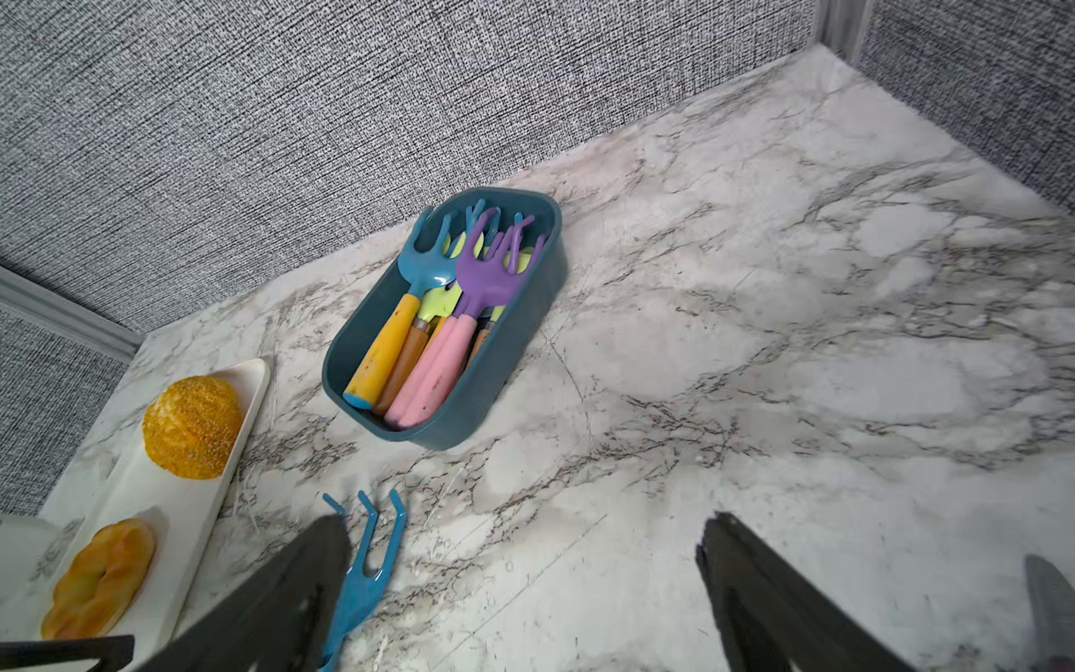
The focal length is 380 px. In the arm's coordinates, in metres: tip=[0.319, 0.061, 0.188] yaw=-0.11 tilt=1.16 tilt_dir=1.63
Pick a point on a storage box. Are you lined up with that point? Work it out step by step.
Storage box: pixel (466, 420)
Where the gripper would land if lowered vertically: (634, 600)
Error right in the picture ≈ -0.106 m
Error up in the picture ≈ 0.109 m
Picture right, in the arm's axes = (cos(yaw), sin(yaw)) = (cos(-0.11), sin(-0.11)) = (0.994, -0.110)
Picture up, in the arm's axes = (-sin(yaw), cos(yaw)) = (0.110, 0.994)
Move = error right × picture right + error up × picture up = -0.106 × (0.994, -0.110) + 0.109 × (0.110, 0.994) = (-0.093, 0.120) m
Target = tip + move = (0.319, 0.061) + (-0.093, 0.120) = (0.226, 0.181) m
Distance to move = √((-0.093)² + 0.120²) = 0.152 m
Lined up (within 0.02 m)? 0.152 ≥ 0.02, so no
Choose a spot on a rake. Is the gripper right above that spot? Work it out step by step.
Rake: pixel (356, 603)
Where the gripper would land if lowered vertically: (634, 600)
Error right in the picture ≈ -0.205 m
Error up in the picture ≈ 0.001 m
Picture right, in the arm's axes = (cos(yaw), sin(yaw)) = (cos(-0.11), sin(-0.11)) = (0.994, -0.110)
Picture up, in the arm's axes = (-sin(yaw), cos(yaw)) = (0.110, 0.994)
Move = error right × picture right + error up × picture up = -0.205 × (0.994, -0.110) + 0.001 × (0.110, 0.994) = (-0.204, 0.024) m
Target = tip + move = (0.319, 0.061) + (-0.204, 0.024) = (0.115, 0.085) m
Distance to move = √((-0.204)² + 0.024²) = 0.205 m
Lined up (within 0.02 m)? 0.205 ≥ 0.02, so no
